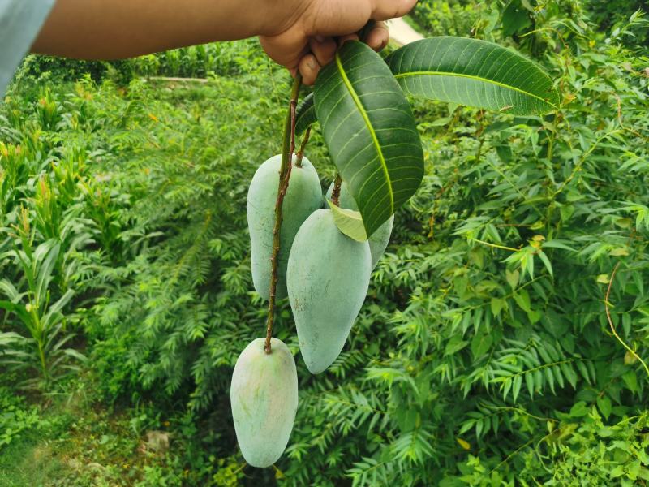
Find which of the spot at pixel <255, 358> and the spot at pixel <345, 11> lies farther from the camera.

The spot at pixel <255, 358>

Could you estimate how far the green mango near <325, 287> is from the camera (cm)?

~80.6 centimeters

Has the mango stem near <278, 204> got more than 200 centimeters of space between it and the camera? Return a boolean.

False

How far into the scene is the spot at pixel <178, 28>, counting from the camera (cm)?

~73.2 centimeters

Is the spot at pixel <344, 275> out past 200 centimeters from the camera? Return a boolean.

False

